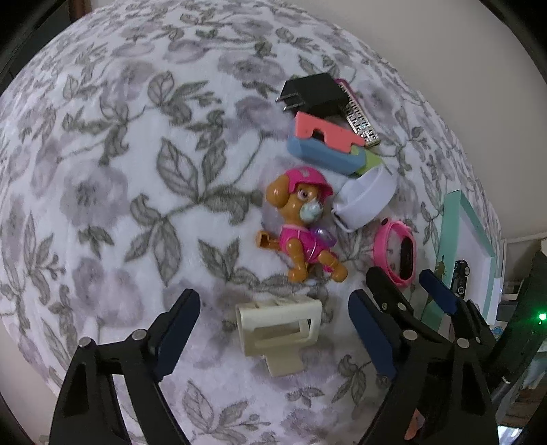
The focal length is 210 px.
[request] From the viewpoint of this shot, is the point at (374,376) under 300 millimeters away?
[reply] Yes.
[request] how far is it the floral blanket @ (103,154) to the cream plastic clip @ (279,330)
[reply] ~194 millimeters.
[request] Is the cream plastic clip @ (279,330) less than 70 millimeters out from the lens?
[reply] No.
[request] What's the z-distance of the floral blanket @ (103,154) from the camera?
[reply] ~122 millimeters.
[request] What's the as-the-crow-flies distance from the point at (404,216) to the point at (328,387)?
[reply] ~189 millimeters.
